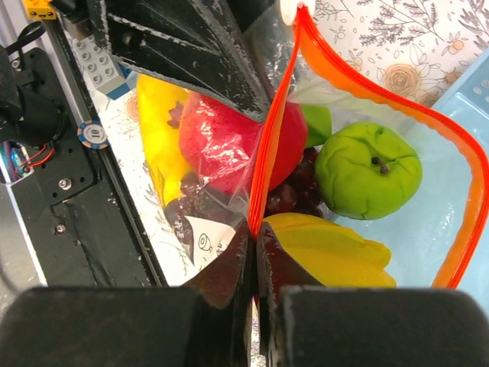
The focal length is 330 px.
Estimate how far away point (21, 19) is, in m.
0.44
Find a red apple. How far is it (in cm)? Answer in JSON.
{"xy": [219, 133], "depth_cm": 18.2}
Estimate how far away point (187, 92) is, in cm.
20.0
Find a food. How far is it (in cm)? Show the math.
Location: (367, 164)
Edge pixels: (329, 208), (400, 137)
Size in the image = sqrt((400 - 329)^2 + (208 - 137)^2) = 100 px
Real size ≈ 6.6 cm
Depth = focal length * real size / size in the image = 330 * 6.6 / 100 = 21.8 cm
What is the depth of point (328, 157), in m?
0.22
